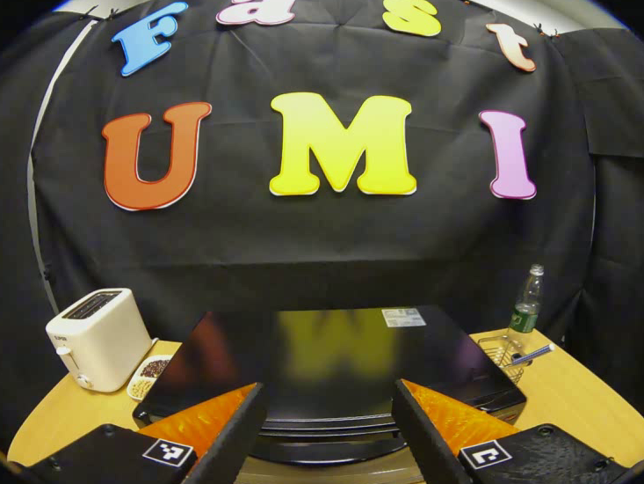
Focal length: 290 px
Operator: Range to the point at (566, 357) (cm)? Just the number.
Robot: 36.7
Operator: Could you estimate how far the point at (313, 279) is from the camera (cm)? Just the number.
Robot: 60.7
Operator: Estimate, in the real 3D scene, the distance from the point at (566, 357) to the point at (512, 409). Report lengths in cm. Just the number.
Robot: 44.7
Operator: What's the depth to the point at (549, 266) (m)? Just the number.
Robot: 0.625
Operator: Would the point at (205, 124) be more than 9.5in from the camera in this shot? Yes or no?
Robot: Yes.
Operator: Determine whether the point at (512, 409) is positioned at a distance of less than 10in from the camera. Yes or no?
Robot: Yes.
